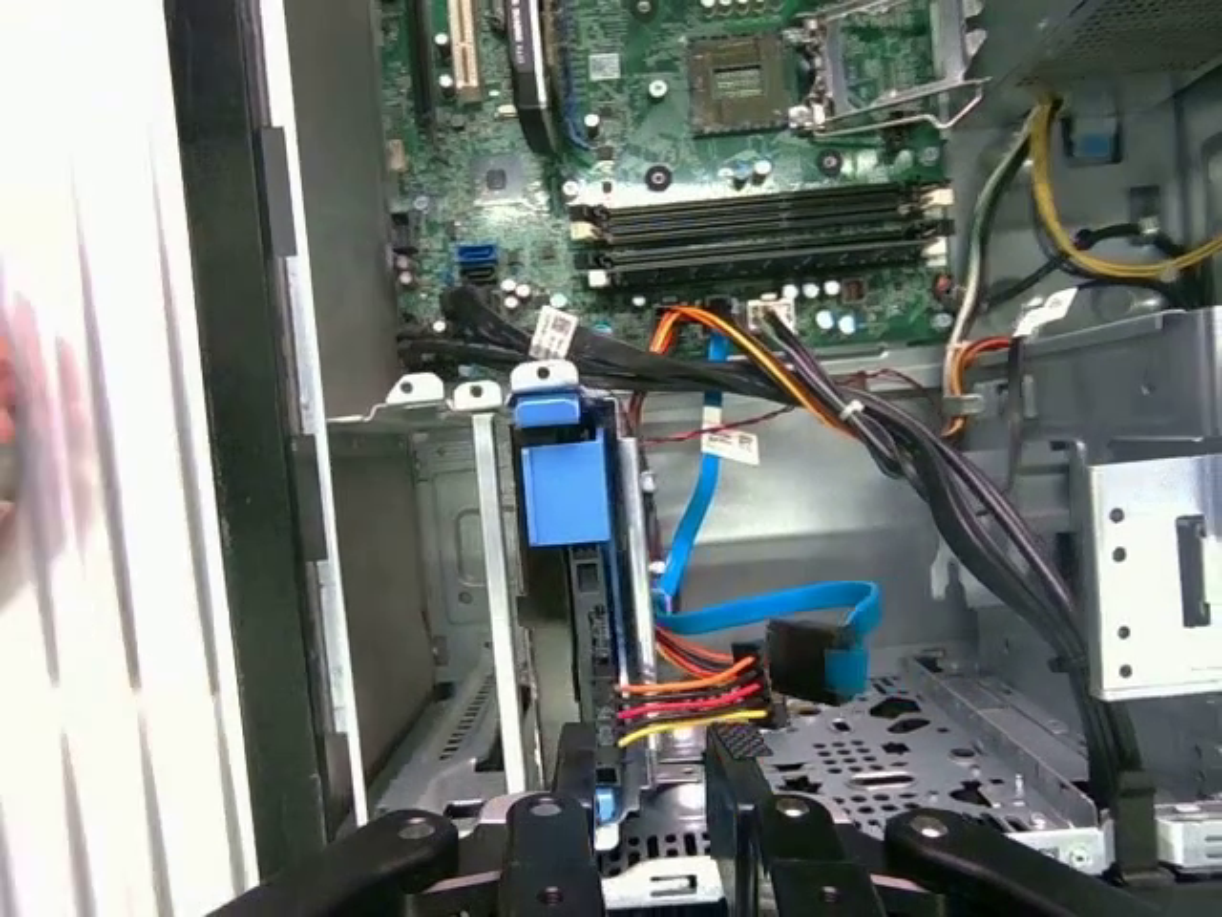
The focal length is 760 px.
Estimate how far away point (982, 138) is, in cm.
33.7
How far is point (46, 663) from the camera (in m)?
0.369
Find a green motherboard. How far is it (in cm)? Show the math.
Pixel: (676, 182)
Edges: (390, 173), (944, 173)
Apparent span = 944 - 390 = 554 px
Real span ≈ 24.5 cm
Depth = focal length * real span / apparent span = 760 * 24.5 / 554 = 33.6 cm
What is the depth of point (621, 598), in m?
0.211
